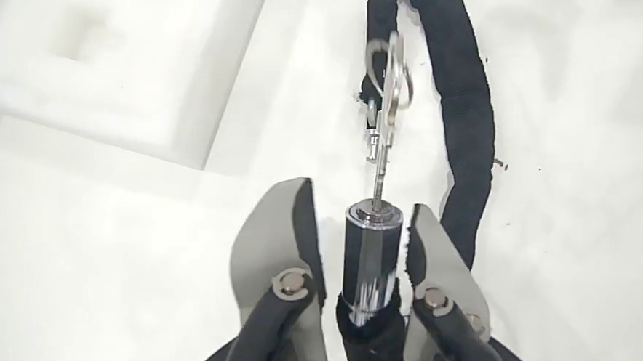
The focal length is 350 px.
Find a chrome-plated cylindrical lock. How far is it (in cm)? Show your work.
Position in the image: (373, 226)
Edge pixels: (369, 319), (375, 202)
Size in the image = sqrt((375 - 369)^2 + (319 - 202)^2) = 117 px
Actual size ≈ 3.4 cm
Depth = focal length * actual size / size in the image = 350 * 3.4 / 117 = 10.2 cm
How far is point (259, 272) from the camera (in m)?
0.086
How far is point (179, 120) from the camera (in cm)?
21.5
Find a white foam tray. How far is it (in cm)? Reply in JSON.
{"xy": [111, 16], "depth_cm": 23.5}
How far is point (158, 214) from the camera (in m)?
0.247
